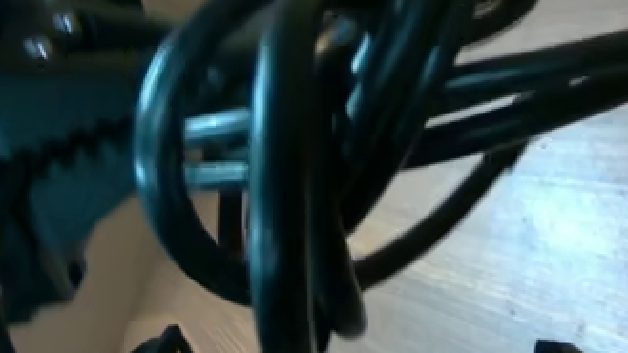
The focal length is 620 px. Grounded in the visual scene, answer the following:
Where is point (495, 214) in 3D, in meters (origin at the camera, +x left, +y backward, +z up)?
(-0.145, -0.486, -0.030)

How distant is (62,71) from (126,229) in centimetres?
86.7

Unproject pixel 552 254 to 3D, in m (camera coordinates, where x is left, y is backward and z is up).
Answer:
(-0.171, -0.433, -0.056)

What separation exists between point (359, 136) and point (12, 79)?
0.095m

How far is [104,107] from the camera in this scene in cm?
15.1

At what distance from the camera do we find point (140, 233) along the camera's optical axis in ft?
3.241

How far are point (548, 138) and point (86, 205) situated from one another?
0.391 meters

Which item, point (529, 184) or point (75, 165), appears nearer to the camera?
point (75, 165)

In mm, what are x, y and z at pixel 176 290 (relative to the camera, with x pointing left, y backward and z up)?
(191, -899, -160)

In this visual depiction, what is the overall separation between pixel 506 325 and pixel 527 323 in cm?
1.7

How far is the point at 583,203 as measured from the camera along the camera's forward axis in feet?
1.403

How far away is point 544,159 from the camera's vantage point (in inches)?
18.30

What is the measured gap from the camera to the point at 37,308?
6.78 inches

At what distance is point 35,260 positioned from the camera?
165 mm

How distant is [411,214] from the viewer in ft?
1.846

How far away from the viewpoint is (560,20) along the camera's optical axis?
0.497m

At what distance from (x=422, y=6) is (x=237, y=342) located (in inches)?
27.12

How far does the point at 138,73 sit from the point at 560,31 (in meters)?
0.432

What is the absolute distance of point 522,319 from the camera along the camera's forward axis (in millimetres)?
437
